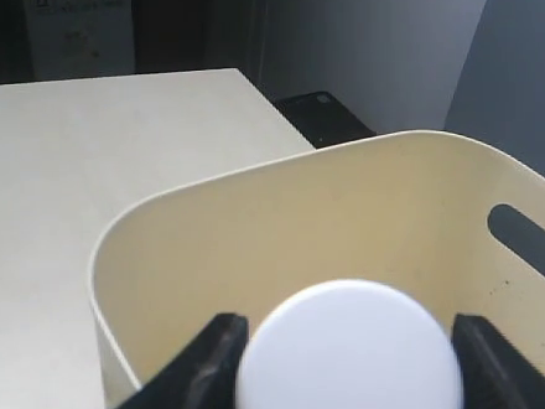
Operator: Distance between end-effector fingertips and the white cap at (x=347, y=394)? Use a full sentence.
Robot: The distance from the fingertips to the white cap at (x=347, y=394) is 2.9 centimetres.
